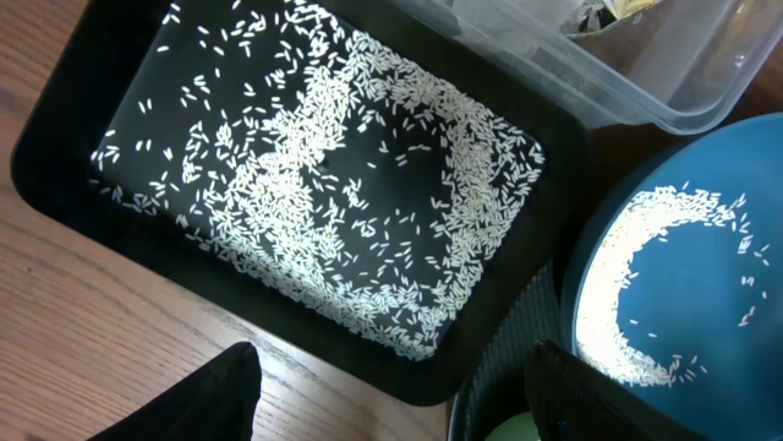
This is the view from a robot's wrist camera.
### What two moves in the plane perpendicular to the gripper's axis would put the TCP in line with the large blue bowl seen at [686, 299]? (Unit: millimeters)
The in-plane displacement from the gripper axis to the large blue bowl seen at [686, 299] amounts to 198 millimeters to the right and 92 millimeters down.

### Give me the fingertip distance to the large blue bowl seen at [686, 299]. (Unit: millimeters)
Close to 263 millimeters.

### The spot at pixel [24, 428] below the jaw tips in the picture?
Yes.

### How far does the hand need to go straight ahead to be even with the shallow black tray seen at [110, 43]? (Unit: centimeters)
16.9 centimeters ahead.

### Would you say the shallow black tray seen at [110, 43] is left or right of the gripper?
I'd say left.

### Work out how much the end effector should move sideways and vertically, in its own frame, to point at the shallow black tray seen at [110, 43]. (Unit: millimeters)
You'd move 158 millimeters to the left and 65 millimeters up.

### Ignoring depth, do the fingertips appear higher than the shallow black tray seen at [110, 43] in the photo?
No.

